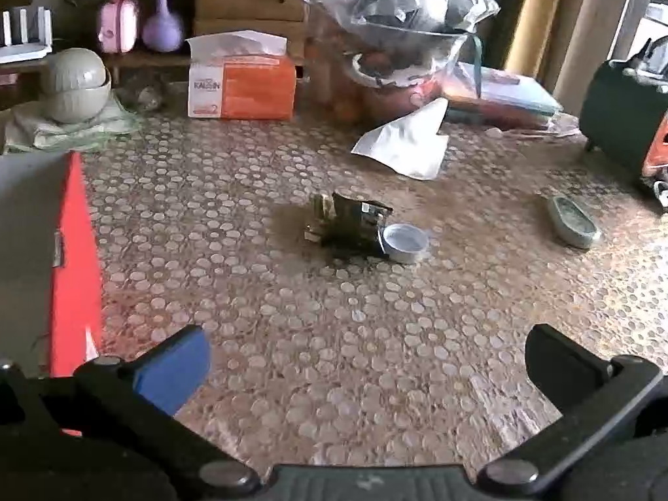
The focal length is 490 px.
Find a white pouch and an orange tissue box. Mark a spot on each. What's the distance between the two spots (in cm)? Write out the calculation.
White pouch: at (407, 143), depth ≈ 56.4 cm
Orange tissue box: at (240, 84), depth ≈ 55.7 cm
Offset in the image plane ≈ 21.0 cm
Depth offset = 56.4 - 55.7 = 0.7 cm
Distance = √(offset in the image plane² + depth offset²) = √(21.0² + 0.7²) = 21.0 cm
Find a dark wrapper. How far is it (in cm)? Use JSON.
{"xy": [348, 222], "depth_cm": 41.7}
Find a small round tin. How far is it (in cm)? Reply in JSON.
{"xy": [405, 242], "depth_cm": 43.2}
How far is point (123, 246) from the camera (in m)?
0.373
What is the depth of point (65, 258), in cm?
21.9
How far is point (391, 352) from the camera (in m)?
0.338
